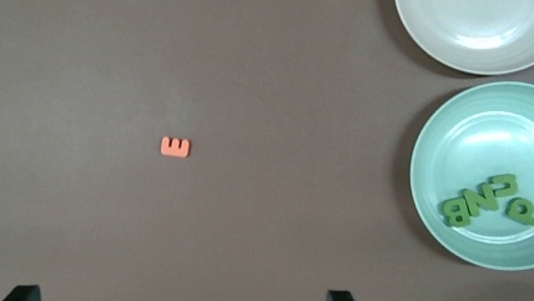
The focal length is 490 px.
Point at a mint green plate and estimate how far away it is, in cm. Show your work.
Location: (519, 130)
Opposite edges: (509, 83), (509, 269)
Size in the image = 269 − 83 = 186 px
Actual size ≈ 19.7 cm
Depth = focal length × actual size ÷ size in the image = 490 × 19.7 ÷ 186 = 51.9 cm
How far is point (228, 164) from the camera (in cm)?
56.2
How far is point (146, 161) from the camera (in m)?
0.572
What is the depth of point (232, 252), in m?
0.560
